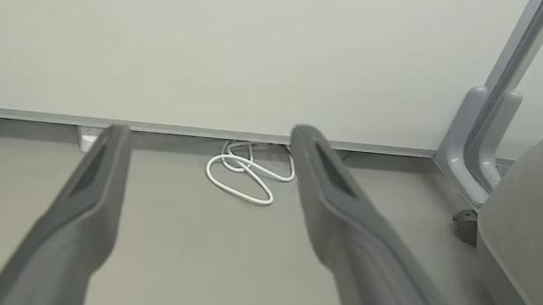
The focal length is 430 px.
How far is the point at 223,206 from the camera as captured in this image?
0.786 meters

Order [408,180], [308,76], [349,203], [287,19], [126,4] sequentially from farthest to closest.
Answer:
[408,180] > [308,76] > [287,19] > [126,4] > [349,203]

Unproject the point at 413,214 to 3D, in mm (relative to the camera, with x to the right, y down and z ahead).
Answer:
(276, 120, 892)

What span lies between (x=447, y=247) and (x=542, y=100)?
36.2 cm

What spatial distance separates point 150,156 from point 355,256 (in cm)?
81.3

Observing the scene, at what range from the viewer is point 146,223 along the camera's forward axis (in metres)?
0.710

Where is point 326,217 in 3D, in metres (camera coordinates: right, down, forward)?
(0.010, 0.012, 0.084)

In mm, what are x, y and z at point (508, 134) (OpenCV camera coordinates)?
(497, -40, 954)

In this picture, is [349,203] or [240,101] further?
[240,101]

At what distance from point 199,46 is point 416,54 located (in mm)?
392

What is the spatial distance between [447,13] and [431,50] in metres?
0.071

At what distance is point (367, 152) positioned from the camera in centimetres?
102.5

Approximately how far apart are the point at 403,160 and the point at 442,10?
38.3cm

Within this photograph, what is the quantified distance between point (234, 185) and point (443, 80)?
0.445 metres

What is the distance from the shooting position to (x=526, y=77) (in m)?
0.867

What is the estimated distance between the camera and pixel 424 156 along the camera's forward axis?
0.965 metres

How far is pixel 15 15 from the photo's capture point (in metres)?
0.634

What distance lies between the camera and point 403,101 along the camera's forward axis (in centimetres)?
86.0

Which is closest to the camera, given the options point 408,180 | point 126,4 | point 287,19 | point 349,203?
point 349,203

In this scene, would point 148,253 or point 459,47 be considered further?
point 459,47

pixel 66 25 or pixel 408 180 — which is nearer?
pixel 66 25

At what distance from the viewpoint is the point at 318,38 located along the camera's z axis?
29.34 inches

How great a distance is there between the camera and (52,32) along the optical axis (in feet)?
2.173
